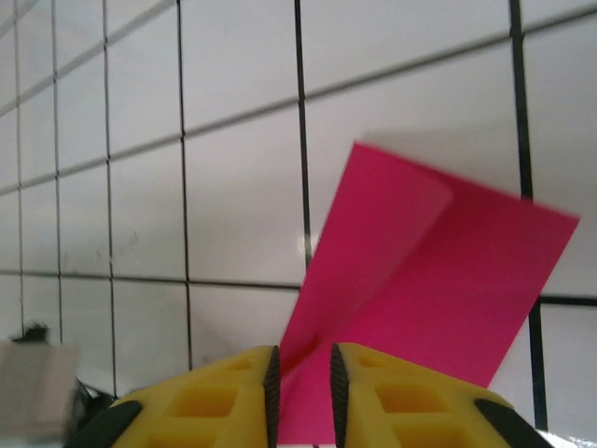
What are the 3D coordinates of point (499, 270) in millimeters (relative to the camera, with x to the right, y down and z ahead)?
(78, 16, 142)

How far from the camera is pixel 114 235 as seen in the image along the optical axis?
1.001 ft

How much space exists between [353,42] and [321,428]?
0.635 ft

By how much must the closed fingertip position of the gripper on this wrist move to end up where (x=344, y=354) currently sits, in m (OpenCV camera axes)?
(0.008, -0.006, -0.012)

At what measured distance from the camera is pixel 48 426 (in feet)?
0.37

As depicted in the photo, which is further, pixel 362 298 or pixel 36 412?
pixel 362 298

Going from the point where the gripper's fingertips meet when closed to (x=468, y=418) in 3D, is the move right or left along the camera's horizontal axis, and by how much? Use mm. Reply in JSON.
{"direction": "right", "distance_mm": 25}

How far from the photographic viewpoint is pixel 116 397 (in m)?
0.30

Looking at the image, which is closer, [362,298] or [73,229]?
[362,298]

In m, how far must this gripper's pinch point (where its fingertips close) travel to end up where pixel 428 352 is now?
0.09

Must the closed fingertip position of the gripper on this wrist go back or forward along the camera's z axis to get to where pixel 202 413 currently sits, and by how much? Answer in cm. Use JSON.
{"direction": "back", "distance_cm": 2.2}

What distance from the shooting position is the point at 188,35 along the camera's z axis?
250 millimetres

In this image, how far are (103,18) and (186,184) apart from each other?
0.19 metres

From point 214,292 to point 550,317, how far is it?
7.04 inches

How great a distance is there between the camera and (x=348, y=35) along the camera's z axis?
0.591 feet

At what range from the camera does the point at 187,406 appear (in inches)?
2.59

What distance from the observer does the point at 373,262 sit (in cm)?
17.0

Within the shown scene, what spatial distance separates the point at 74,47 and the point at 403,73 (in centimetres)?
33.5

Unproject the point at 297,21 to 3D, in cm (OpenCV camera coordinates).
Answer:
(-0.1, -11.1, 19.8)

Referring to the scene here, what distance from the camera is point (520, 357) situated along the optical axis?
139 millimetres

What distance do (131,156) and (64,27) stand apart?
18.3 centimetres

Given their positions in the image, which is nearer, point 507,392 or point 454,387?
point 454,387

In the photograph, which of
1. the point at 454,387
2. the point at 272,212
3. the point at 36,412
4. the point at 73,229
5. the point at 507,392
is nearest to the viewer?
the point at 454,387

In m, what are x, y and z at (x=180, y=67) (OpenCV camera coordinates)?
(-0.082, -0.111, 0.255)

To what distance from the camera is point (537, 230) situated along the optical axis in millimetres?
135

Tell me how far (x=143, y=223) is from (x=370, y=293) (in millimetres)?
191

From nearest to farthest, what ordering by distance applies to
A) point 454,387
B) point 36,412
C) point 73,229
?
point 454,387 → point 36,412 → point 73,229
